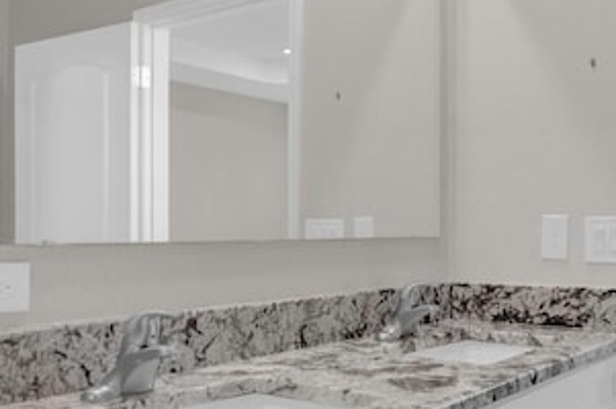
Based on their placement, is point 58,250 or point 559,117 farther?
point 559,117

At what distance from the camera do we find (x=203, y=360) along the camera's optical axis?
5.22ft

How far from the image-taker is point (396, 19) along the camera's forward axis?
2192 millimetres

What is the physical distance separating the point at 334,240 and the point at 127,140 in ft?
2.15

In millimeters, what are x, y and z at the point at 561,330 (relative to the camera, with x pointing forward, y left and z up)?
(1961, -674, -336)

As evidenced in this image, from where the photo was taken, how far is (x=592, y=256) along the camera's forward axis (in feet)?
6.42

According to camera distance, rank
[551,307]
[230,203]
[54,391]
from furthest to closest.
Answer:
[551,307] → [230,203] → [54,391]

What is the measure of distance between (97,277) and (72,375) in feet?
0.62

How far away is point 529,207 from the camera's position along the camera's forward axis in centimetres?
210

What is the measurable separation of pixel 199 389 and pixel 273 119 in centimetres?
72

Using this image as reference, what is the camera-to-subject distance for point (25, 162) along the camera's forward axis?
136 centimetres

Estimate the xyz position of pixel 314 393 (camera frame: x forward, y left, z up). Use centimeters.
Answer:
(137, -1, -34)

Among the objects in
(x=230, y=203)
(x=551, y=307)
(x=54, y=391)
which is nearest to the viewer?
(x=54, y=391)

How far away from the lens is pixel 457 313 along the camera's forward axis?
2241 millimetres

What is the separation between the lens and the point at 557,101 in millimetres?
2042

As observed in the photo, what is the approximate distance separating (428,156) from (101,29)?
1067 millimetres

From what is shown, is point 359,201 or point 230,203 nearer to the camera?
point 230,203

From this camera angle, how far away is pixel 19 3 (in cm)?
137

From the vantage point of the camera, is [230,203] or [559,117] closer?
[230,203]

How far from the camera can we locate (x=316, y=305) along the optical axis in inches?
73.6

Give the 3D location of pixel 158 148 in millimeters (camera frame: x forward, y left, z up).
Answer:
(1587, 289, 111)

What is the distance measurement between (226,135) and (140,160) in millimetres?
260

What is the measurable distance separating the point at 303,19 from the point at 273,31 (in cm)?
12
